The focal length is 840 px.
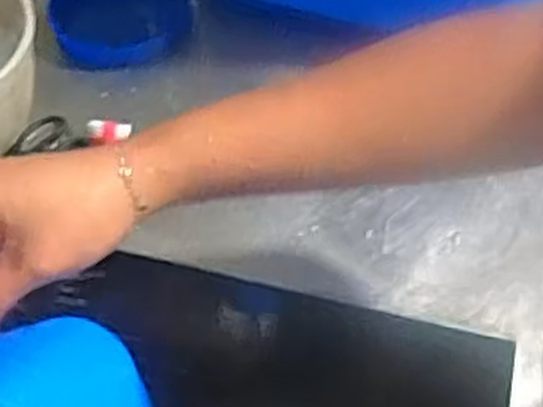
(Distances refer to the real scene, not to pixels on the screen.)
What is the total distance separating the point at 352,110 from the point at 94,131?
0.311 metres

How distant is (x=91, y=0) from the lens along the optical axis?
0.718 m

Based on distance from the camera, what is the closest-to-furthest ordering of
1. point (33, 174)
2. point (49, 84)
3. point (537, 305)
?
point (33, 174)
point (537, 305)
point (49, 84)

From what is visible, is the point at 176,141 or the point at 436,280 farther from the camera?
the point at 436,280

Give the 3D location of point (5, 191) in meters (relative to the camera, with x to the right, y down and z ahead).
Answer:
(-0.119, -0.006, 0.381)

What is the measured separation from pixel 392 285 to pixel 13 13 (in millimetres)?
370

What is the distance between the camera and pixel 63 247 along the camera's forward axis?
1.259ft

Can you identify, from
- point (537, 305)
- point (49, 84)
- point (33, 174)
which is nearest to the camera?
point (33, 174)

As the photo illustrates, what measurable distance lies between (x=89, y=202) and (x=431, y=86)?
167 millimetres

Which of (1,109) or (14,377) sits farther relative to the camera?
(1,109)

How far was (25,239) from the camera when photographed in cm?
38.0

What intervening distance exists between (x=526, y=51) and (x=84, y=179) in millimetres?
212

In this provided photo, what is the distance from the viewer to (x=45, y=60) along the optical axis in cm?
69.9

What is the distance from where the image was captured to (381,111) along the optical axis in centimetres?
39.4

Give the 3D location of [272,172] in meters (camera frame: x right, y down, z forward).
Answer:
(0.001, -0.015, 0.402)

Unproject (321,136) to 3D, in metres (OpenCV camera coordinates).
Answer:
(0.024, -0.032, 0.397)

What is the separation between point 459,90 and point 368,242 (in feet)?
0.763

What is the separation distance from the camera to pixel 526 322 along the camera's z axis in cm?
56.1

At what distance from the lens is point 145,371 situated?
0.863 m

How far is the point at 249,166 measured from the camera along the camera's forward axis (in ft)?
1.304

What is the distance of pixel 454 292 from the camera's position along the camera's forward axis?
58.0 centimetres

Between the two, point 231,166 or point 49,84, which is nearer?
point 231,166

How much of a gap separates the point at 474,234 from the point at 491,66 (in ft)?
0.789
